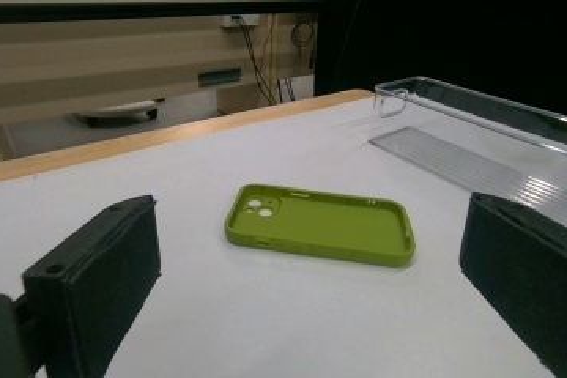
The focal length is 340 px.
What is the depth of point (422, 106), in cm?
37.1
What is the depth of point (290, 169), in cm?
38.5
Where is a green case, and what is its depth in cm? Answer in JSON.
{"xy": [287, 219], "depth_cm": 30.3}
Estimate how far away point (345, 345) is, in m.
0.20
